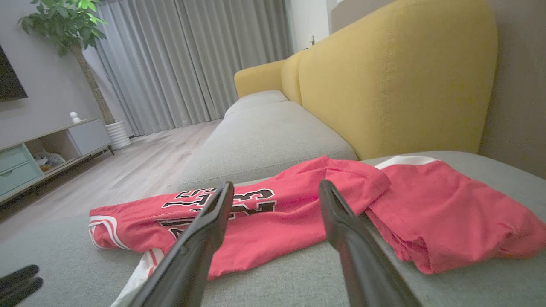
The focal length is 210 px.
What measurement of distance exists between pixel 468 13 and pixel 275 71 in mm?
2438

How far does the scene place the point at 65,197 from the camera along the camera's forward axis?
1645 mm

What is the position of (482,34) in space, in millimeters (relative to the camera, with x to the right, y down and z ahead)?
(460, -300, 435)

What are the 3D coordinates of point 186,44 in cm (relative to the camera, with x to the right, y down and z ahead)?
(-134.5, -194.6, 320.8)

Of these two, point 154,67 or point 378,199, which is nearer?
point 378,199

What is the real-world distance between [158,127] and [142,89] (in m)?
0.648

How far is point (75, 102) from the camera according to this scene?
261.1cm

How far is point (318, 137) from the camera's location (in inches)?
26.70

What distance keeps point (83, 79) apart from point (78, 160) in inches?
56.10

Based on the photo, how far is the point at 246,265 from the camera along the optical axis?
22.3 cm

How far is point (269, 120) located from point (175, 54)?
10.409 ft

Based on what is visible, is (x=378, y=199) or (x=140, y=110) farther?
(x=140, y=110)

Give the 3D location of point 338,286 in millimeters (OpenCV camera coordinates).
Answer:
(59, 106, 192)

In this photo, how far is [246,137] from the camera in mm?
765

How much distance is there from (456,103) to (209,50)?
356.6cm

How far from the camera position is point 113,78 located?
3299 millimetres

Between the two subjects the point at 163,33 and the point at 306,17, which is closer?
the point at 306,17

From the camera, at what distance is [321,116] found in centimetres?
102.3

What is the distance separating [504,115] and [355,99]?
13.78 inches

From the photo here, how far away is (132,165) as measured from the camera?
2.083 m

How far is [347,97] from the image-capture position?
657mm

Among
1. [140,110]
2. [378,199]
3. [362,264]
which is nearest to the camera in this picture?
[362,264]

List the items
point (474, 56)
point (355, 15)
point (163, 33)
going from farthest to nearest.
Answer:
1. point (163, 33)
2. point (355, 15)
3. point (474, 56)
